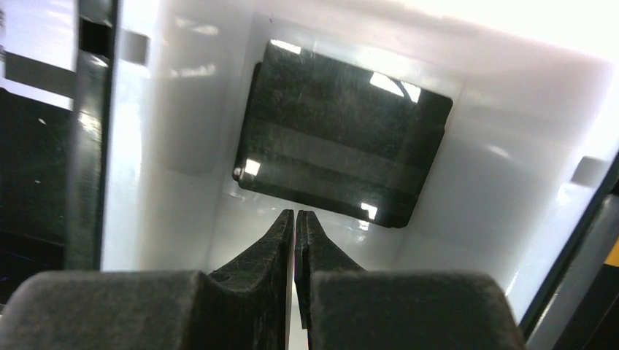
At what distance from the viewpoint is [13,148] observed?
16.0 cm

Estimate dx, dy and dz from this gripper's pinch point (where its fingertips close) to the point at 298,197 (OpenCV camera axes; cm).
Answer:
(0.0, -0.8, 0.7)

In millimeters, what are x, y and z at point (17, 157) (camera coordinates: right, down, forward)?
(-152, -10, 161)

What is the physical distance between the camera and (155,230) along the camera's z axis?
106 millimetres

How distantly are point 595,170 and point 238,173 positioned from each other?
0.132 metres

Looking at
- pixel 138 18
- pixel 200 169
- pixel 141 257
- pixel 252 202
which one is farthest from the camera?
pixel 252 202

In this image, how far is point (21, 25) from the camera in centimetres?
14.2

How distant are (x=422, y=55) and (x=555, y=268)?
95 mm

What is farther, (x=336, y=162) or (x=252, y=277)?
(x=336, y=162)

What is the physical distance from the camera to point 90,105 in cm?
7.6

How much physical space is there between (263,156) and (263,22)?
5.9cm

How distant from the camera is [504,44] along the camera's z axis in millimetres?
129

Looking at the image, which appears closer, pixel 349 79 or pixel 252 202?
pixel 349 79

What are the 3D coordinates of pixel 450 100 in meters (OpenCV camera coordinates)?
(0.061, -0.034, 0.140)

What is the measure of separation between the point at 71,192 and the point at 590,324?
0.826ft

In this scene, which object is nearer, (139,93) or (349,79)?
(139,93)

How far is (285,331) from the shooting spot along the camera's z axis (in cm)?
9.8

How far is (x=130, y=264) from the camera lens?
0.090 metres

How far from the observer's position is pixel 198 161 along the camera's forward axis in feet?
0.435

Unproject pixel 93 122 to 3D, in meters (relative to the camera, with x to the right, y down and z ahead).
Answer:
(-0.054, -0.014, 0.077)

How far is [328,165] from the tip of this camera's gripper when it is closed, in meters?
0.028

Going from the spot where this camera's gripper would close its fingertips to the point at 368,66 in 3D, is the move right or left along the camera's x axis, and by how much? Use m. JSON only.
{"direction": "right", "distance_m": 0.032}

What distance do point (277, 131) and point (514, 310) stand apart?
11.1cm

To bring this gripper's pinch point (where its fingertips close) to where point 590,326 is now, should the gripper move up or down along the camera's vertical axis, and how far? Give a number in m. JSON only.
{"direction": "down", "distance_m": 0.066}

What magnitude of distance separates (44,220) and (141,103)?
0.147 meters

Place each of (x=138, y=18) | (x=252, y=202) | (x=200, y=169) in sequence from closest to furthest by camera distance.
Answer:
(x=138, y=18) → (x=200, y=169) → (x=252, y=202)

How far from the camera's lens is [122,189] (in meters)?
0.083
